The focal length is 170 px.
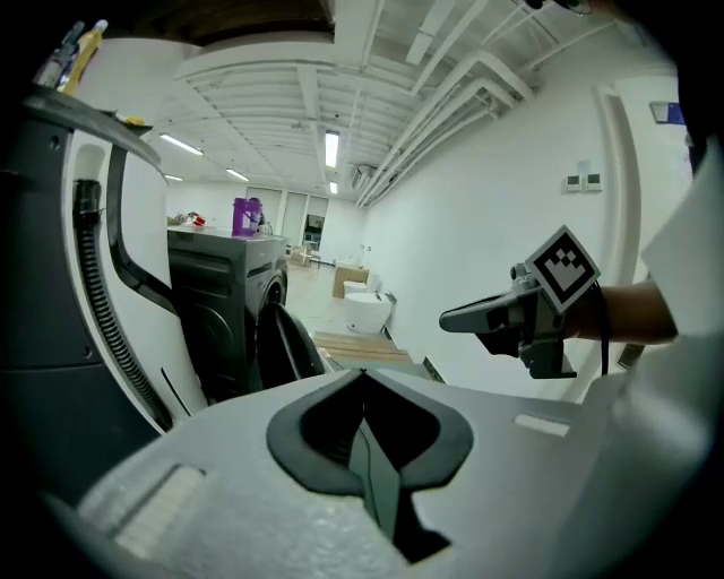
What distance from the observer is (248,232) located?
797mm

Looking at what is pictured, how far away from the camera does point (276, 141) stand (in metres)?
2.577

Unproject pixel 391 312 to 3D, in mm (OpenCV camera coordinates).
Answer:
(446, 355, 2328)

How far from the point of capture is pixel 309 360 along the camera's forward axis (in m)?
0.350

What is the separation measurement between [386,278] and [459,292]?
1.649 meters

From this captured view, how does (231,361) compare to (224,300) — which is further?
(231,361)

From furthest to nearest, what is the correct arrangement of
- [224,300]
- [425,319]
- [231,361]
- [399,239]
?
[399,239] > [425,319] > [231,361] > [224,300]

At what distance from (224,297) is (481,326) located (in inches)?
27.00

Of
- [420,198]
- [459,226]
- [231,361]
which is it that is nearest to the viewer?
[231,361]

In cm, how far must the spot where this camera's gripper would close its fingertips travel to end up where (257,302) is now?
65.5

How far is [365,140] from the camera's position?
2.265m

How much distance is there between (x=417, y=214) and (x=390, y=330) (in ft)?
5.252

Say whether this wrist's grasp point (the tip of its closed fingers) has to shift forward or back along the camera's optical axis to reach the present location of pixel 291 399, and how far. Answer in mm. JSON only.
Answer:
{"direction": "back", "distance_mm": 42}

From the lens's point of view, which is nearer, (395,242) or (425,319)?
(425,319)

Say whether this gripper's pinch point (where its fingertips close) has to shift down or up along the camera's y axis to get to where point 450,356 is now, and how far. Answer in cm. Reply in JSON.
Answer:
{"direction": "down", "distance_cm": 47.2}

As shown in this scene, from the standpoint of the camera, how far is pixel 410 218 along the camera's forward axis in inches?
90.60

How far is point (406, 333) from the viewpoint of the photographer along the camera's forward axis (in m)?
1.844

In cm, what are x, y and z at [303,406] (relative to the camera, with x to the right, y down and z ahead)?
(-2.4, 5.1, 6.2)

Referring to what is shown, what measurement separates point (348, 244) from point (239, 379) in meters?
4.565

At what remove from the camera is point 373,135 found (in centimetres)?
206.6

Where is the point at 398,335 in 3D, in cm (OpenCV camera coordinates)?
(47.6, 58.9, 201.3)

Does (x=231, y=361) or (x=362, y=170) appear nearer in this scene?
(x=231, y=361)

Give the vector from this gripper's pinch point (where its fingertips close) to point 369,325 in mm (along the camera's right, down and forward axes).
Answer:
(122, 463, 2171)

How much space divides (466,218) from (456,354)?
1084mm

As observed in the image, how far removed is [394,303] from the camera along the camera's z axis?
230.8cm

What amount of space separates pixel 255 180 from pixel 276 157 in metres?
1.581

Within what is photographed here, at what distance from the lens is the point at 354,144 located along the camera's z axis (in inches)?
95.08
